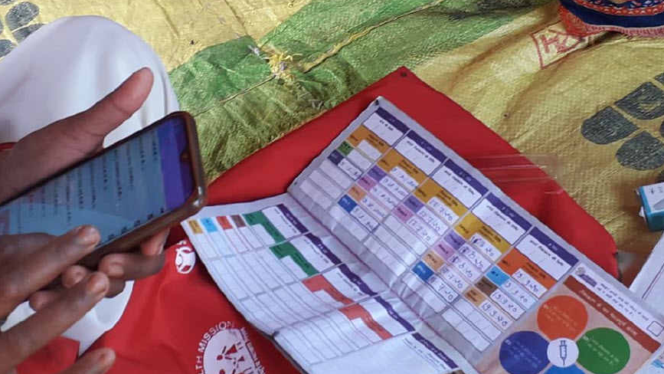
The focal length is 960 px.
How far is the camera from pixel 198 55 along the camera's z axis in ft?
3.89

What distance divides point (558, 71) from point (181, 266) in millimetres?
512

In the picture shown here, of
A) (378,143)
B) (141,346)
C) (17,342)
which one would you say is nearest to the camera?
(17,342)

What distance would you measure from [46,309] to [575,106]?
72cm

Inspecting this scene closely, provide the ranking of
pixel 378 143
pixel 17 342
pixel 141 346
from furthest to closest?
pixel 378 143 > pixel 141 346 > pixel 17 342

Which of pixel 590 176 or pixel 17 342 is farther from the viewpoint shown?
pixel 590 176

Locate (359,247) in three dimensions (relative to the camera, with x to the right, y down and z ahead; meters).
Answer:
(0.03, 0.06, 0.89)

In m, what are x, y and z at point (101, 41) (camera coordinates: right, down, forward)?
(-0.19, -0.12, 0.78)

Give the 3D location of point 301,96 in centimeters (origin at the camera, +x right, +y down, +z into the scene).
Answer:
(-4, -11, 113)

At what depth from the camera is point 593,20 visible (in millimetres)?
1110

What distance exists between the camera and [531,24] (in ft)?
3.81

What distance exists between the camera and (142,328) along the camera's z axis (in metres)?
0.80

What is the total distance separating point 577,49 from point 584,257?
1.26 ft

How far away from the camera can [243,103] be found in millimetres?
1129

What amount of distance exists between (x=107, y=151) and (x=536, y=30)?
64cm

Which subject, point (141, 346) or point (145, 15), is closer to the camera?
point (141, 346)

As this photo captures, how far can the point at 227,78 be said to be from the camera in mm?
1156

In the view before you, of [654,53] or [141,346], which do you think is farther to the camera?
[654,53]

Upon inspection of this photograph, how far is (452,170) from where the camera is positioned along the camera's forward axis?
91 centimetres

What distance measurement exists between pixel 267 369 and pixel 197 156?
0.82 ft

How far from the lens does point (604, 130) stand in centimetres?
104

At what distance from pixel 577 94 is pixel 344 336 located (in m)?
0.45

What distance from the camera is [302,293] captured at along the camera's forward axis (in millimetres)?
844
